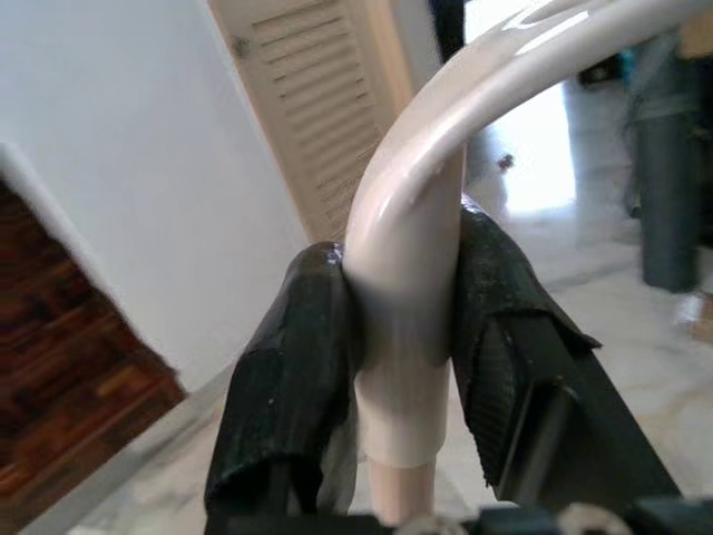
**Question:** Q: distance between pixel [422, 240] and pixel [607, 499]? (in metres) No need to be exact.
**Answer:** Best guess: 0.07 m.

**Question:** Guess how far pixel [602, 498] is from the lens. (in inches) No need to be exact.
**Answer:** That's 4 in.

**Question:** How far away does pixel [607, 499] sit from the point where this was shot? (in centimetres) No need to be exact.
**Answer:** 9 cm.

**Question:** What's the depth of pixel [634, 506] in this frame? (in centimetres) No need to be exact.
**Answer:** Around 9 cm.

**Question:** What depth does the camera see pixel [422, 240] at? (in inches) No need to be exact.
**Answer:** Its depth is about 3 in.

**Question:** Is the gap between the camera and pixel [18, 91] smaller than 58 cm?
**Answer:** no

